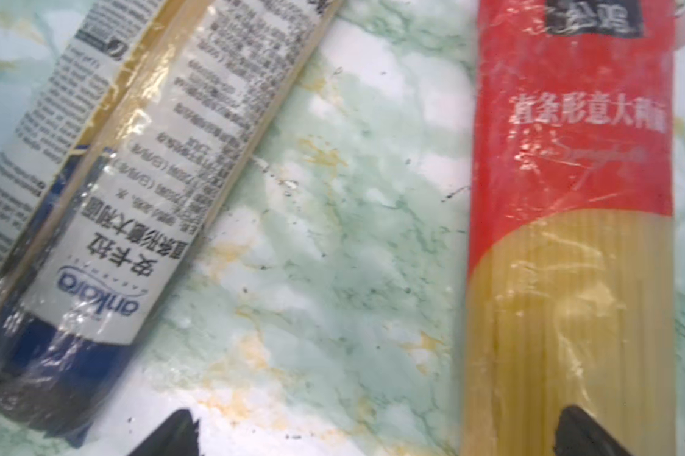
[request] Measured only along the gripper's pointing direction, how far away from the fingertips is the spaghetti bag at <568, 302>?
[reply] Estimated 5.5 cm.
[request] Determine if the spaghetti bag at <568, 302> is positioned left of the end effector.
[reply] no
